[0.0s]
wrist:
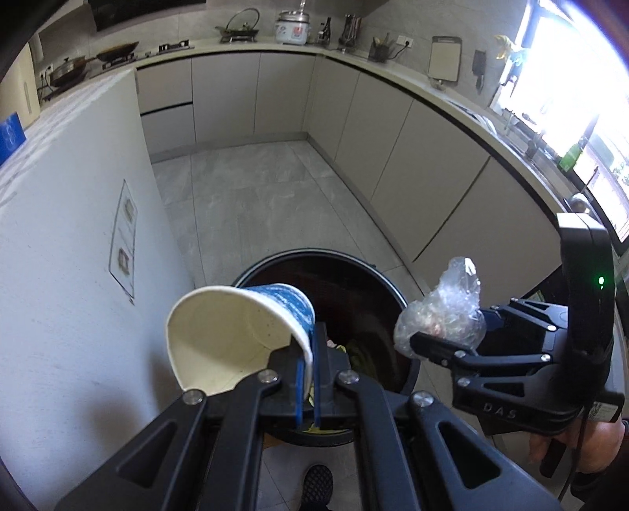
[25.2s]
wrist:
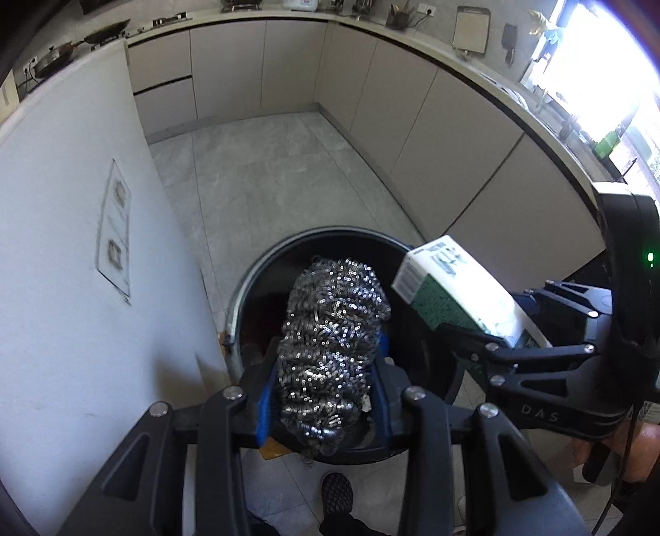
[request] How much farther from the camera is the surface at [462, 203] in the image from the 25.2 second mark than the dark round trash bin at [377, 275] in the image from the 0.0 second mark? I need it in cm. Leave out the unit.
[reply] 54.6
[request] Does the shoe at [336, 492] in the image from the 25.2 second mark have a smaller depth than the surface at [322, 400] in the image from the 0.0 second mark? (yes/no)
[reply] no
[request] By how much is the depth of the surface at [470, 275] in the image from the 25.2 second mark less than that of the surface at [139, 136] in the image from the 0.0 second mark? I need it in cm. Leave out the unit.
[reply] 21.9
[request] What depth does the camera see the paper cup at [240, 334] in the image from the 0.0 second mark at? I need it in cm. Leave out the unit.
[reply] 13.9
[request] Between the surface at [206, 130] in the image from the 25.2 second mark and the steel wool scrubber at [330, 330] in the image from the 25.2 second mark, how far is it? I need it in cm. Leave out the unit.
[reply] 175.4
